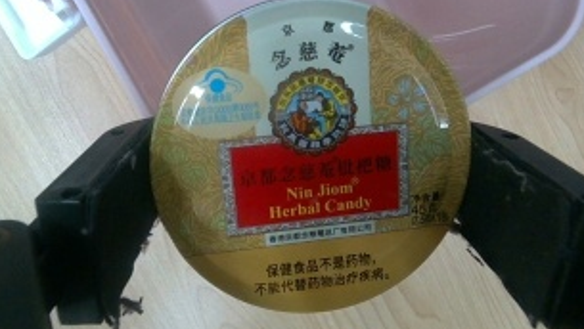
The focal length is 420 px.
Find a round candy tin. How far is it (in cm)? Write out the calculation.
Position in the image: (311, 138)
Edges: (152, 154), (468, 154)
Size in pixels = 468 - 152 = 316 px
Actual size ≈ 6.4 cm
Distance from the camera = focal length × actual size / size in pixels = 420 × 6.4 / 316 = 8.5 cm
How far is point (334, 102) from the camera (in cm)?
8.0
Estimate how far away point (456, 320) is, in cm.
29.4
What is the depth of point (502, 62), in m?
0.157
